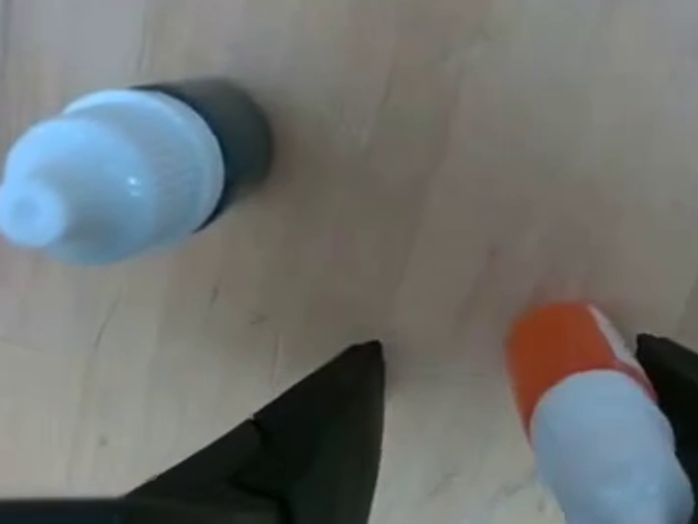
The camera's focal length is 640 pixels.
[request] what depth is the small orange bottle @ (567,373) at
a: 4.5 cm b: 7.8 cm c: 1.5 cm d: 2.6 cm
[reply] b
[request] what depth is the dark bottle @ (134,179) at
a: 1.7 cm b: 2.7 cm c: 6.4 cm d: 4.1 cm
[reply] c
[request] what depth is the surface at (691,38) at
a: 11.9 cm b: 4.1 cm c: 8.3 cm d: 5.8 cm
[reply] c
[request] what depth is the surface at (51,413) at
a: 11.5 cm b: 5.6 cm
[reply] a
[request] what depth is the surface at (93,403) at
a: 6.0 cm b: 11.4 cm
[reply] b
